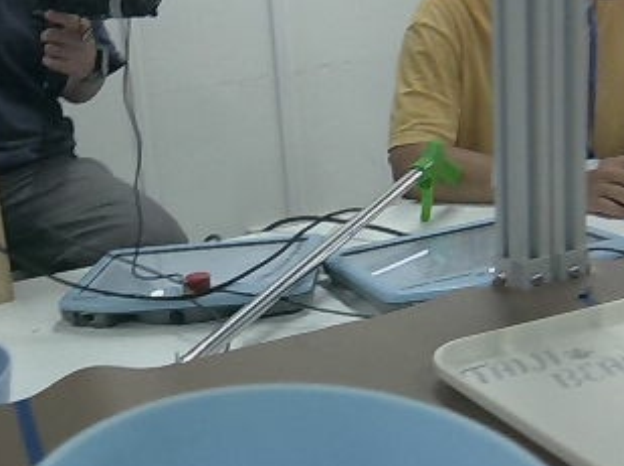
Operator: Please report the distance between the lens and point [586, 424].
A: 40.3 inches
B: 21.2 inches
C: 76.6 inches
Robot: B
Operator: Could you estimate how far point [37, 29] is from the camera?
A: 24.1 inches
B: 50.7 inches
Robot: B
Operator: Work out how far point [348, 295] is from the camera's viewpoint.
A: 104.1 inches
B: 66.3 inches
C: 42.2 inches
D: 163.5 inches
Robot: C
Operator: From this vantage point, how far off is point [449, 15]?
A: 131.6 inches
B: 62.6 inches
Robot: B
Operator: What depth does the camera see point [328, 247] at?
A: 61.5 inches
B: 43.0 inches
Robot: B
